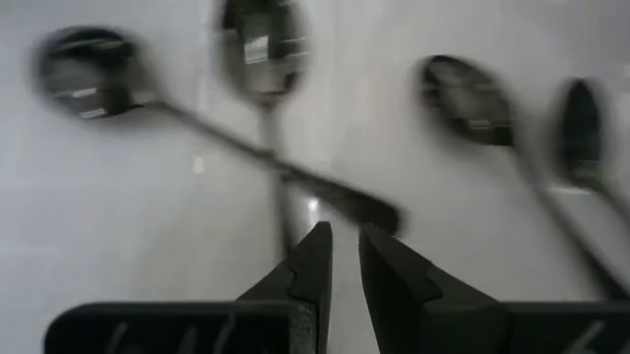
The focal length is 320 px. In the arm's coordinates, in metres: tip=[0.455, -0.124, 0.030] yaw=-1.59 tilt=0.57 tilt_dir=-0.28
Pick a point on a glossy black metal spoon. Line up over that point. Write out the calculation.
Glossy black metal spoon: at (93, 78)
Where the gripper would land: (330, 236)
Error right in the picture ≈ -0.097 m
Error up in the picture ≈ 0.062 m
Picture right, in the arm's axes = (cos(yaw), sin(yaw)) = (cos(-1.59), sin(-1.59)) = (-0.019, -1.000)
Picture up, in the arm's axes = (-sin(yaw), cos(yaw)) = (1.000, -0.019)
Move = error right × picture right + error up × picture up = -0.097 × (-0.019, -1.000) + 0.062 × (1.000, -0.019) = (0.064, 0.096) m
New position = tip + move = (0.455, -0.124) + (0.064, 0.096) = (0.519, -0.028) m
Length of the move = √(0.064² + 0.096²) = 0.115 m
Lined up before the move (within 0.02 m)? 0.115 ≥ 0.02, so no
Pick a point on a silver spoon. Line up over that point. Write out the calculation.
Silver spoon: at (263, 40)
Where the gripper would land: (330, 236)
Error right in the picture ≈ -0.031 m
Error up in the picture ≈ 0.085 m
Picture right, in the arm's axes = (cos(yaw), sin(yaw)) = (cos(-1.59), sin(-1.59)) = (-0.019, -1.000)
Picture up, in the arm's axes = (-sin(yaw), cos(yaw)) = (1.000, -0.019)
Move = error right × picture right + error up × picture up = -0.031 × (-0.019, -1.000) + 0.085 × (1.000, -0.019) = (0.086, 0.029) m
New position = tip + move = (0.455, -0.124) + (0.086, 0.029) = (0.541, -0.095) m
Length of the move = √(0.086² + 0.029²) = 0.091 m
Lined up before the move (within 0.02 m)? 0.091 ≥ 0.02, so no
